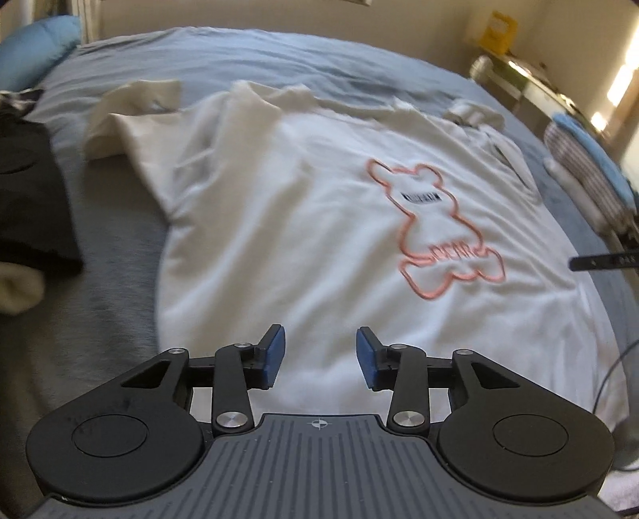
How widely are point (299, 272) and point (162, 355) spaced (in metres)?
0.139

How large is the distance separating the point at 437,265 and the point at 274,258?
0.145 meters

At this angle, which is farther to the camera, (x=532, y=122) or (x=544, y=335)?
(x=532, y=122)

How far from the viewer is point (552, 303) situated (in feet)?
0.886

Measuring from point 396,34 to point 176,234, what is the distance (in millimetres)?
1755

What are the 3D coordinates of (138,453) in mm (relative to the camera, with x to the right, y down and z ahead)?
(-39, 40, 44)

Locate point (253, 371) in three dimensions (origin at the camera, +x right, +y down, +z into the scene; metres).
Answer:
(-0.024, 0.038, 0.096)

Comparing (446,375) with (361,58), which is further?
(361,58)

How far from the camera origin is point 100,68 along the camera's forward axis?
1.276 ft

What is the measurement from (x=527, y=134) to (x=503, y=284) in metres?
0.763

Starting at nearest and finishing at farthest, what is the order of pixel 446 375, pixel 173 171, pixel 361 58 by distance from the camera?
pixel 446 375 → pixel 173 171 → pixel 361 58

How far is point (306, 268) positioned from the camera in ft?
0.732

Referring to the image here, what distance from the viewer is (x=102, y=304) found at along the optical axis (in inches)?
6.61

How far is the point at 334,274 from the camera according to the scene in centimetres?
22.7

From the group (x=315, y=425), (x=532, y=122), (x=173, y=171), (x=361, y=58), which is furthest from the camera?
(x=532, y=122)

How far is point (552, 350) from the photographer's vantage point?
0.234 m

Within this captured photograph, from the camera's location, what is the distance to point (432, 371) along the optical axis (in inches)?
3.58

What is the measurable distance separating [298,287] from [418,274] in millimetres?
104

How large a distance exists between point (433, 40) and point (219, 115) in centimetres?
175.3

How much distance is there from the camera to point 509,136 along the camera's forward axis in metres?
0.595

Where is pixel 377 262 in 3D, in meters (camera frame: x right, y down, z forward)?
(0.046, 0.001, 0.243)

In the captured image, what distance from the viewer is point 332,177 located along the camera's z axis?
0.287m

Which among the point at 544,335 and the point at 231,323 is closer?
the point at 231,323
